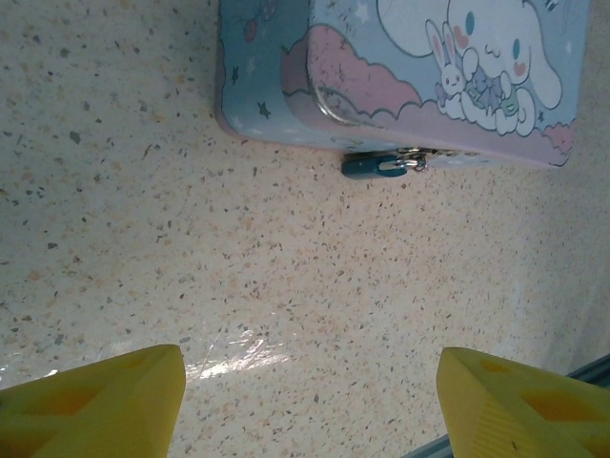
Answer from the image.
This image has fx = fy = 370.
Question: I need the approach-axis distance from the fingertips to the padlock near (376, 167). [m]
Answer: 0.111 meters

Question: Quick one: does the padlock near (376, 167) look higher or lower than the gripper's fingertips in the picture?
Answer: higher

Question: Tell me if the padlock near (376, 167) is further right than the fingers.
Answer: yep

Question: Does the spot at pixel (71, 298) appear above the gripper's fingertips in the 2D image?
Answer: yep

